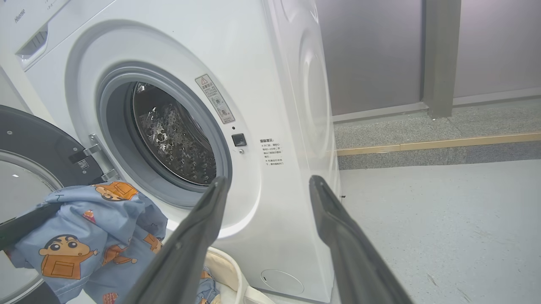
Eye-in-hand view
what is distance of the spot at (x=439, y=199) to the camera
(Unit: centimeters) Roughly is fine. That's 70 cm.
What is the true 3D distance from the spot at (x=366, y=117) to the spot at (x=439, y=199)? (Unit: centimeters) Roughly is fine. Roughly 55 cm.
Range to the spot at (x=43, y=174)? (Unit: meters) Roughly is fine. Looks like 0.40 m.
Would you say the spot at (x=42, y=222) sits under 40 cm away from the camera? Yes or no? Yes.
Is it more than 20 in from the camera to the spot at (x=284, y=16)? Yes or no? No.
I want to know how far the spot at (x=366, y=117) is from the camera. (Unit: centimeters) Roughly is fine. I'd estimate 112 cm.
